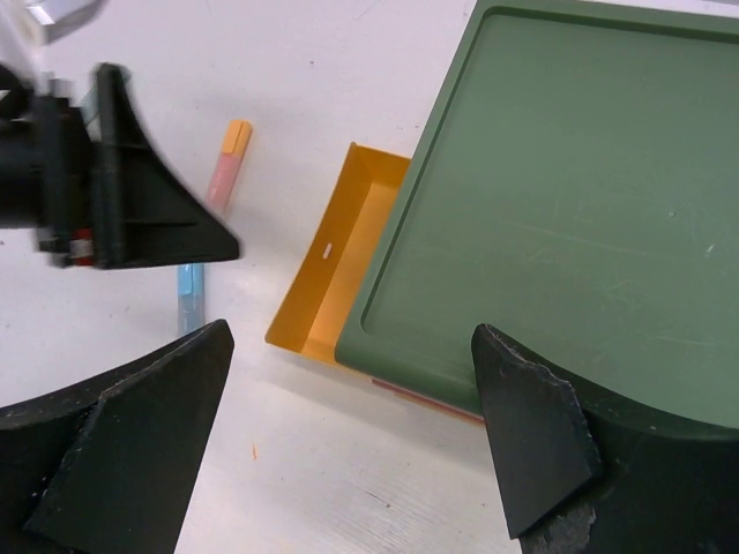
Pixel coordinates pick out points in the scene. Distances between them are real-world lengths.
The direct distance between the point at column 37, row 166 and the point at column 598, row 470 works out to 0.265 metres.
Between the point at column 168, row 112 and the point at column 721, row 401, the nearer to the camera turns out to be the point at column 721, row 401.
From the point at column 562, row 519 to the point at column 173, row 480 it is 0.087 metres.
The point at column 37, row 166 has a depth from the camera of 0.220 metres.
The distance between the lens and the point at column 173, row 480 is 0.108 metres.
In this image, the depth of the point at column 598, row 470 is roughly 0.070 metres.
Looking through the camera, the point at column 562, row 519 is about 0.083 metres away.
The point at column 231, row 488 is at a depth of 0.381 metres.
